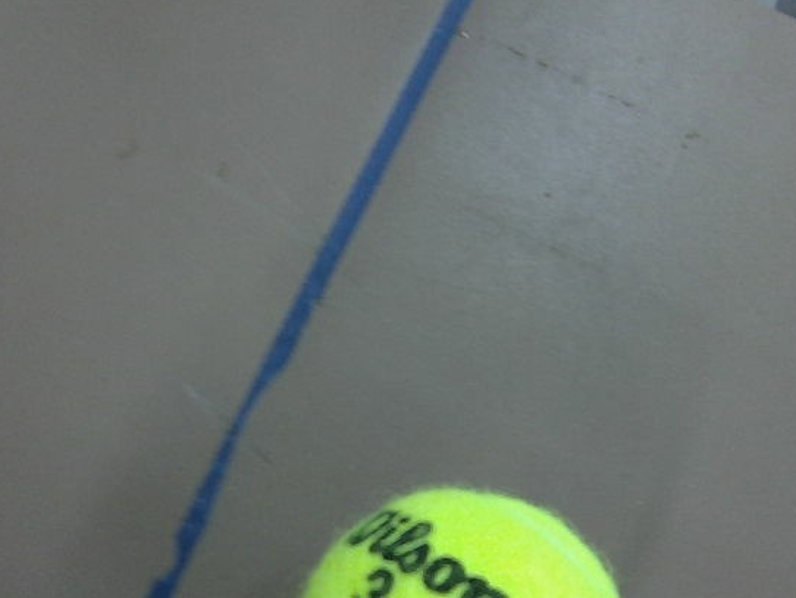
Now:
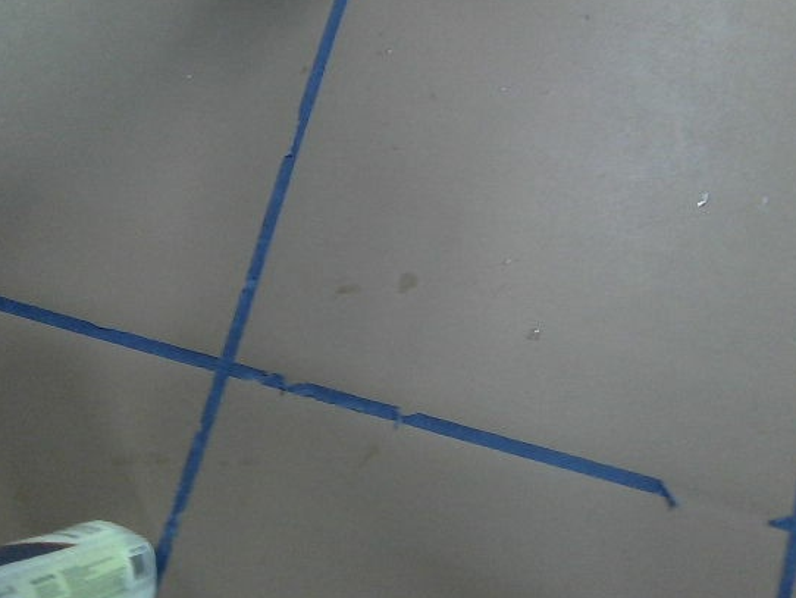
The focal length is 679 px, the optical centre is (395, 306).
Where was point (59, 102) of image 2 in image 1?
out of view
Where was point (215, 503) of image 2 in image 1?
out of view
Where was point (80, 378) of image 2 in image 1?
out of view
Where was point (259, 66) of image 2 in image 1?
out of view
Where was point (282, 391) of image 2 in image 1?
out of view
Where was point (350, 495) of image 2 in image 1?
out of view
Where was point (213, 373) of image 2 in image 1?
out of view
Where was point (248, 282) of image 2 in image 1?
out of view
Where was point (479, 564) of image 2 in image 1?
out of view
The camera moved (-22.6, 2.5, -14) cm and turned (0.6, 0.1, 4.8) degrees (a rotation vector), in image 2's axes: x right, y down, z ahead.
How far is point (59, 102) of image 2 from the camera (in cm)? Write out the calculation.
In image 1: out of view, so can't triangulate
Depth ≈ 51.7 cm
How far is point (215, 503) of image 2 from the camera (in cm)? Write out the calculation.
In image 1: out of view, so can't triangulate
Depth ≈ 45.7 cm
